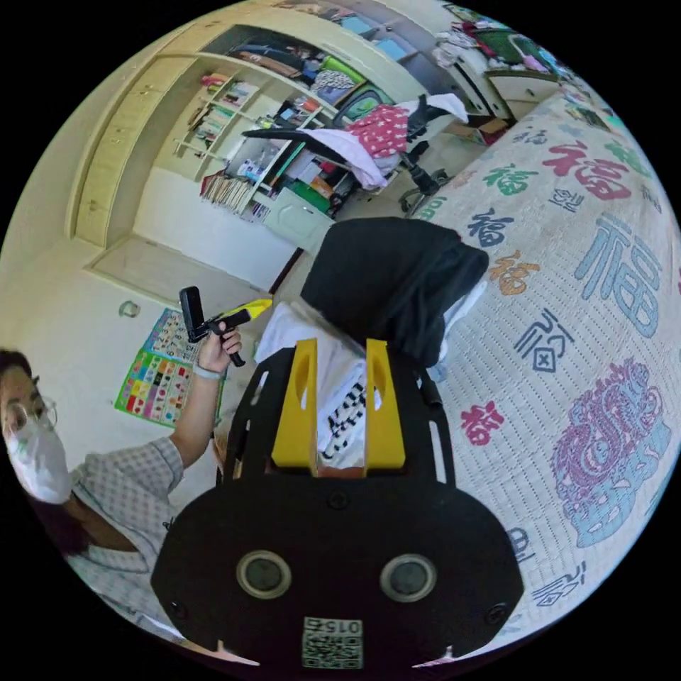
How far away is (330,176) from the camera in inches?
61.62

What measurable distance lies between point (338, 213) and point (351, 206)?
0.253m

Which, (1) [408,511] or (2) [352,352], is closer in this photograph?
(1) [408,511]

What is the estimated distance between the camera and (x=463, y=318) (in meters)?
0.230

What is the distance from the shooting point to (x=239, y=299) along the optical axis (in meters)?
2.109

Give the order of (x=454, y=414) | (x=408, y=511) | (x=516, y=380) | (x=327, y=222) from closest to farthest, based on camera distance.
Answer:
1. (x=408, y=511)
2. (x=516, y=380)
3. (x=454, y=414)
4. (x=327, y=222)

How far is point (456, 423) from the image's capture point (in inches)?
7.86

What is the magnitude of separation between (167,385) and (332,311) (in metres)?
1.346

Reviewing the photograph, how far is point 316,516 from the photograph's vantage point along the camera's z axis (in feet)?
0.133

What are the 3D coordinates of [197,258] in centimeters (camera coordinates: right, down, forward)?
(-175.9, -107.2, 193.2)

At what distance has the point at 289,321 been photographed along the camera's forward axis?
0.305 m

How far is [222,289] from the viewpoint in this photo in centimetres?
199.4

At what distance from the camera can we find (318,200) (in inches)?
63.44

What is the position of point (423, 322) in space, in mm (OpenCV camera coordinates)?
(90, -26, 207)

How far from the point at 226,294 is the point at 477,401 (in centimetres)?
241.2

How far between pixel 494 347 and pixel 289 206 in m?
1.867

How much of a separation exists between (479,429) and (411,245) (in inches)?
9.20

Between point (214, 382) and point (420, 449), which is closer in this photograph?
point (420, 449)

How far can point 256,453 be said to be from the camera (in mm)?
60

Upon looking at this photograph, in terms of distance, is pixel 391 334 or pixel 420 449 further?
pixel 391 334

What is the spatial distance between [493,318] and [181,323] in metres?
1.990

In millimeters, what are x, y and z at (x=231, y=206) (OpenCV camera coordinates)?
(-948, -1204, 1323)

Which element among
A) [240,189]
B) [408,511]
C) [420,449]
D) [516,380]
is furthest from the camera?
[240,189]
